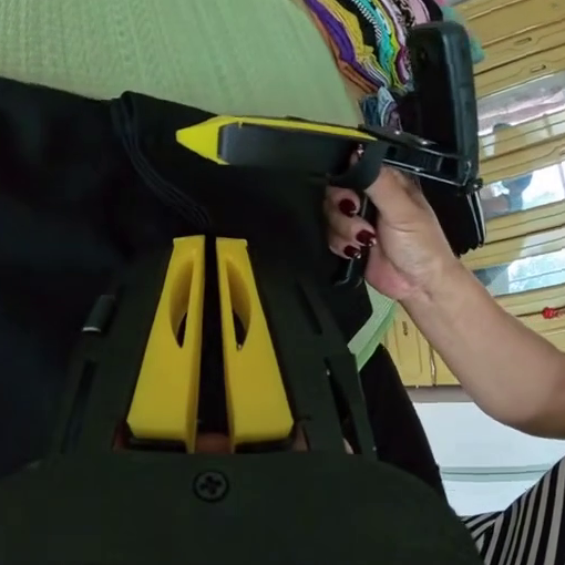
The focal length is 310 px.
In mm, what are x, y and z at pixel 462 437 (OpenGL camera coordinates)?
(1212, -1001, -1768)

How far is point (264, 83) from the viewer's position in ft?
1.287

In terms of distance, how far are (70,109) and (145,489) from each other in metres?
0.222

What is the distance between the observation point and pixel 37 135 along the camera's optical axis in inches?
5.42

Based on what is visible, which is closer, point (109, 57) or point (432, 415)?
point (109, 57)

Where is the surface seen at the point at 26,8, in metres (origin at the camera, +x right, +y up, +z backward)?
(-0.195, 0.224, -0.128)

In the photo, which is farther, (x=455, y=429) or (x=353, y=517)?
(x=455, y=429)

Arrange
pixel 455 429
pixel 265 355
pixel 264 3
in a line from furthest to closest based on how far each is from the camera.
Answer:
pixel 455 429 → pixel 264 3 → pixel 265 355

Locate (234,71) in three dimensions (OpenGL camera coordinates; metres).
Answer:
(-0.051, 0.270, -0.341)

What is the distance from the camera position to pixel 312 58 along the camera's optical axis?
57.6 centimetres

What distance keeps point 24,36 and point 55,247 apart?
7.06 inches

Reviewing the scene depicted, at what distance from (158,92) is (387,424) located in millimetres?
553

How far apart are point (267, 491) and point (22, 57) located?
28.6 cm

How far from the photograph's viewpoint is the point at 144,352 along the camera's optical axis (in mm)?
74

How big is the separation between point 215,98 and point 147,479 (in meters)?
0.356

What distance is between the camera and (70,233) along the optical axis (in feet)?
0.512

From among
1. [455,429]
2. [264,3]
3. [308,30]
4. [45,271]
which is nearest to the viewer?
[45,271]

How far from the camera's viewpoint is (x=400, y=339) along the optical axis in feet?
6.364

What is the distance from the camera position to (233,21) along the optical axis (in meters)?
0.360

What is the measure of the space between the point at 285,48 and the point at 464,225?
593mm

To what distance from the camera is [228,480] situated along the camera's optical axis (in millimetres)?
51

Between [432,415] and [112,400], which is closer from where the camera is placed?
[112,400]

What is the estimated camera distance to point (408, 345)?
1925 millimetres
